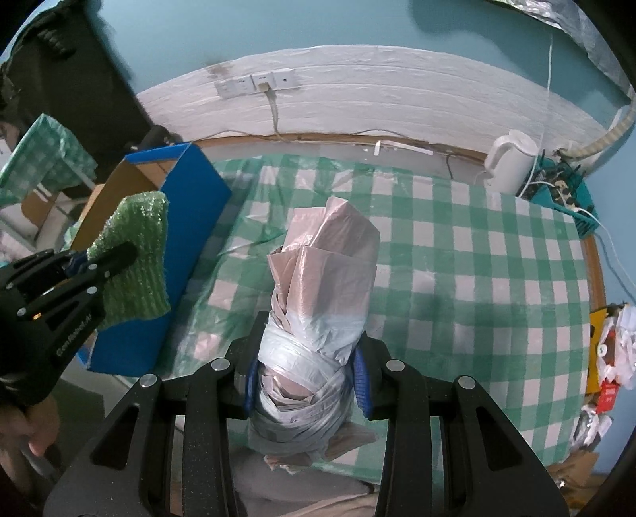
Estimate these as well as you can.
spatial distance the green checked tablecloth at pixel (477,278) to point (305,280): 284 millimeters.
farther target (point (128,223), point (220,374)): Point (128,223).
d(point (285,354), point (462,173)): 959 millimeters.
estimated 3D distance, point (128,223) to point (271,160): 264 millimeters.
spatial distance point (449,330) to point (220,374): 265 millimeters.
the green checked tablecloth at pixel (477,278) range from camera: 262 millimeters.
